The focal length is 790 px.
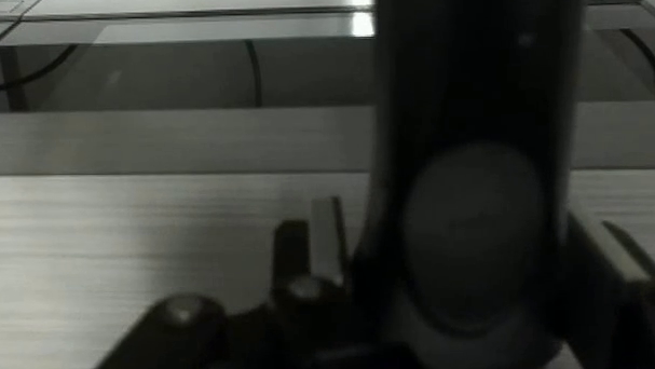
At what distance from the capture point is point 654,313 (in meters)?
0.125

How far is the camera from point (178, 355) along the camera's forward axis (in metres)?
0.108

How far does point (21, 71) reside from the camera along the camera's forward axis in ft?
1.481

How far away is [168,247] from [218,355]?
8.9 cm

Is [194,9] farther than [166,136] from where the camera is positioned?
Yes

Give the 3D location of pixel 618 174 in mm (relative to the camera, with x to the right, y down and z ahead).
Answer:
(67, -2, 185)

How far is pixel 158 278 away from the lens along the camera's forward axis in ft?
0.664

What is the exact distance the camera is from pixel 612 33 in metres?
0.457

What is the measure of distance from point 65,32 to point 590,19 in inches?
13.19

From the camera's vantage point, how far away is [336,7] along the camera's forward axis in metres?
0.542

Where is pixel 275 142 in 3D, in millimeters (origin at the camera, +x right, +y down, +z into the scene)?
(-13, -11, 198)

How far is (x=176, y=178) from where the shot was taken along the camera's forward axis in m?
0.188

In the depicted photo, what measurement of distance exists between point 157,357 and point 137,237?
0.306 ft

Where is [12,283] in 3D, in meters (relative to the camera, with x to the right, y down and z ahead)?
(-0.082, 0.026, 0.204)

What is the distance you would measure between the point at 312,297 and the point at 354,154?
73mm

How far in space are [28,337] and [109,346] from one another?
0.022 meters

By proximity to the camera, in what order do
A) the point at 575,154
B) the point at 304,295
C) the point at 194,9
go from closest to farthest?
1. the point at 304,295
2. the point at 575,154
3. the point at 194,9

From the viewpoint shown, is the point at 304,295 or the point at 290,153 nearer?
the point at 304,295

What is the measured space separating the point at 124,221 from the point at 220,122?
0.121 feet

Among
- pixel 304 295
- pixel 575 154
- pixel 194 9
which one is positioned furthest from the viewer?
pixel 194 9

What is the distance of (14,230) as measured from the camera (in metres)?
0.196

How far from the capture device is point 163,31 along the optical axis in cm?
50.6
